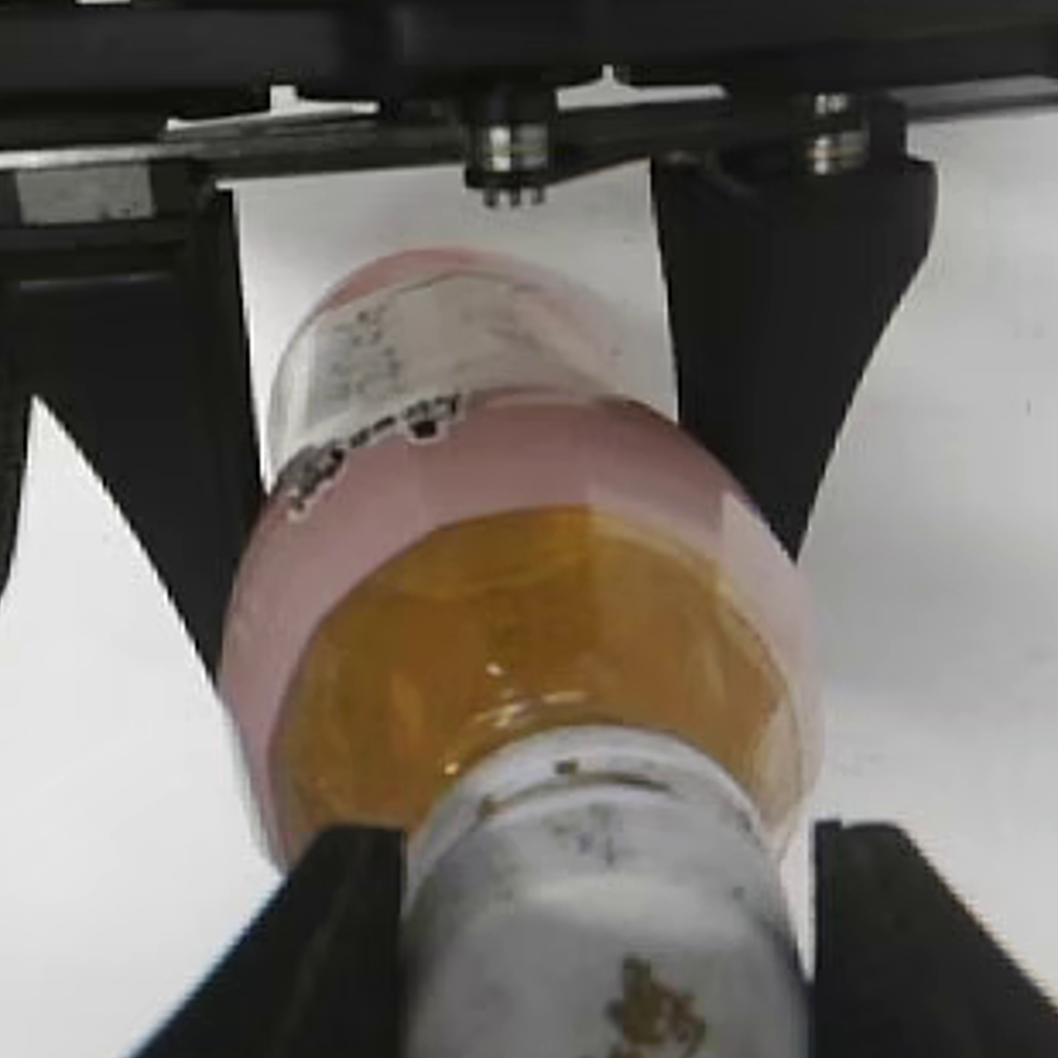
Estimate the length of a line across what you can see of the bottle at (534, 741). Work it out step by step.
Actual size ≈ 5.6 cm
Edge pixels: (244, 741), (816, 741)
Size in pixels = 816 − 244 = 572 px
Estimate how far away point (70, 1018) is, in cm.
34.1
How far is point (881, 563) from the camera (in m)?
0.346
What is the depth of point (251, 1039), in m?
0.089
